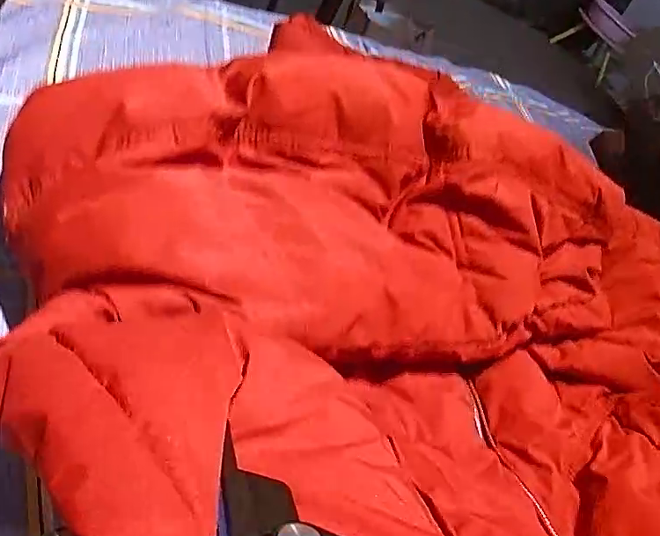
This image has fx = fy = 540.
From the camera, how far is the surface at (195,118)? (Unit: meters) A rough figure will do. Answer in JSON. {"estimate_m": 0.22}
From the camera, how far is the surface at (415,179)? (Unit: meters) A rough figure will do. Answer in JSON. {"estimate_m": 0.25}
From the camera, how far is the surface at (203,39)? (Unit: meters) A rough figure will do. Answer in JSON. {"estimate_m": 0.49}
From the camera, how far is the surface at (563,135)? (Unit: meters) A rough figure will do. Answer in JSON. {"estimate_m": 0.75}
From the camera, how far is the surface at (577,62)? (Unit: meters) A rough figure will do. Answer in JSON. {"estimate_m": 2.90}
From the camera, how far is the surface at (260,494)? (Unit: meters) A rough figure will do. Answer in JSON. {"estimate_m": 0.09}
